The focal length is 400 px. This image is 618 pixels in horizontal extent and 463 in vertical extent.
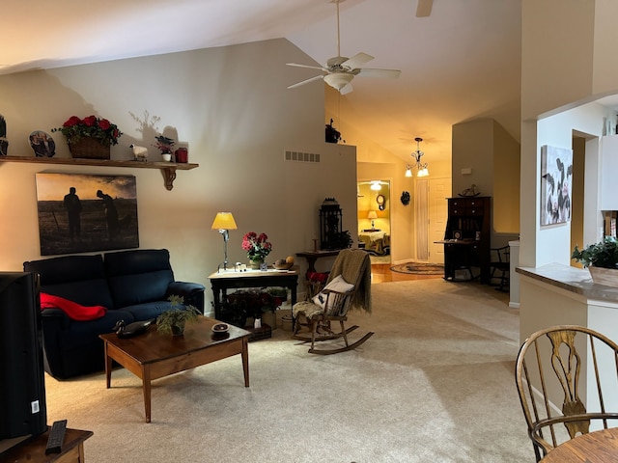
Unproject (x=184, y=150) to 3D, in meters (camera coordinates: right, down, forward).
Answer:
(-1.55, -1.00, 5.02)

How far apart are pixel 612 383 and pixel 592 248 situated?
2.86ft

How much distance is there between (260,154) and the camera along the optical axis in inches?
231

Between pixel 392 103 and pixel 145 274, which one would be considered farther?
pixel 392 103

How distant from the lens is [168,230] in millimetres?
5078

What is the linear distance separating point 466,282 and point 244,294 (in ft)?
14.8

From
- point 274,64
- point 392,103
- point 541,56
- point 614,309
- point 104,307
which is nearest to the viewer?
point 614,309

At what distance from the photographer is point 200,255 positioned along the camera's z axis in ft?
17.5

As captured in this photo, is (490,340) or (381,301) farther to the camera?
(381,301)

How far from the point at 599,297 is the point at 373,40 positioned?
4.60 meters

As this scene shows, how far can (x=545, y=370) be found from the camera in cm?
288

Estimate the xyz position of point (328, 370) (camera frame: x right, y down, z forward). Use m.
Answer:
(0.17, 1.23, 3.54)

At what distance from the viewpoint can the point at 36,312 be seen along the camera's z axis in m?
1.19

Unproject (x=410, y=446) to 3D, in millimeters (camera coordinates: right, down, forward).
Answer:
(612, 1290, 2416)

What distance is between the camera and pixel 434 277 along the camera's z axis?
8.07 m

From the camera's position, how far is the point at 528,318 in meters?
3.21

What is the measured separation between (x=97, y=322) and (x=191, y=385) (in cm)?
110

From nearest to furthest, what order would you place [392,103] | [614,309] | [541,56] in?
[614,309] → [541,56] → [392,103]

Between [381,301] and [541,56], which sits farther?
[381,301]

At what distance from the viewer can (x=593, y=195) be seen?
4.14 meters

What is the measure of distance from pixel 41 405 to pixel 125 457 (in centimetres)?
141

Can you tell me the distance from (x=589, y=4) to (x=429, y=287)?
500 centimetres

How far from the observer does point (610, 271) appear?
8.47ft
